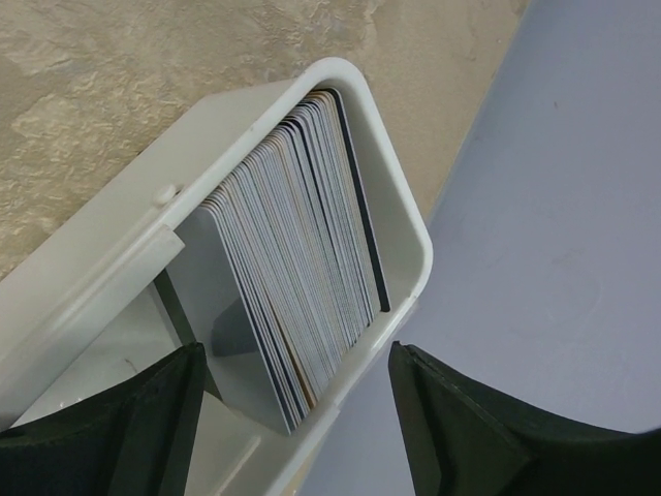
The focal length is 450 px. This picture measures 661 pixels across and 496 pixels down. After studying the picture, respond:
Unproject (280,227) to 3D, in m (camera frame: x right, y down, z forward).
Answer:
(-0.014, -0.005, 0.123)

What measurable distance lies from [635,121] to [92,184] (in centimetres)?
30.9

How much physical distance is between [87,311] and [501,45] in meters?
0.292

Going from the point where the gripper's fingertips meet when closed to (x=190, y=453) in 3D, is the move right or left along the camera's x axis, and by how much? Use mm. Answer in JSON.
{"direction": "left", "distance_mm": 32}

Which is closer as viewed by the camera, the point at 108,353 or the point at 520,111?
the point at 108,353

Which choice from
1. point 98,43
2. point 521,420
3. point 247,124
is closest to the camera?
point 521,420

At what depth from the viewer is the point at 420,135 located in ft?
0.836

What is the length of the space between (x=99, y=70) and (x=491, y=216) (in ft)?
0.848

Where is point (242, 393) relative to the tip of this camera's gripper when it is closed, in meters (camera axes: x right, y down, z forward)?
(-0.019, 0.012, 0.004)

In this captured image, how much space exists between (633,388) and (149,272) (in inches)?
9.67

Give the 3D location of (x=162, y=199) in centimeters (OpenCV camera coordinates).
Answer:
(-3.8, -1.1, 9.9)

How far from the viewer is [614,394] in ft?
0.776

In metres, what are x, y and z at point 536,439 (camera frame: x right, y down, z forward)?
(0.030, 0.028, 0.067)

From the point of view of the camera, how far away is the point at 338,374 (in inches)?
6.25

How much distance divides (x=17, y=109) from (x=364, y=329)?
5.13 inches

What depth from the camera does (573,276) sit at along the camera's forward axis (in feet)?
0.891

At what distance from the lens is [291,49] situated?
18.1cm

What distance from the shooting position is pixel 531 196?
1.004 feet

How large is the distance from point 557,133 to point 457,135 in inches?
3.29

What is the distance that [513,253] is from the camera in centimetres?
29.7

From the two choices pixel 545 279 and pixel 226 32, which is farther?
pixel 545 279

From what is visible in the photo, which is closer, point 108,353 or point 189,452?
point 189,452

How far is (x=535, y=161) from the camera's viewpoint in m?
0.314

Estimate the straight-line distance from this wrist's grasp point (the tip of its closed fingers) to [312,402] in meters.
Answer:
0.015

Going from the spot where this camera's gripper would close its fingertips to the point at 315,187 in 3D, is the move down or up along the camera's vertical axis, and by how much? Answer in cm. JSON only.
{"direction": "up", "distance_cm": 5.5}

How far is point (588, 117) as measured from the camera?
0.306 m

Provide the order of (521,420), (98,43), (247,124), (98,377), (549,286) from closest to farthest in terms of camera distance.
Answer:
(521,420)
(247,124)
(98,43)
(98,377)
(549,286)
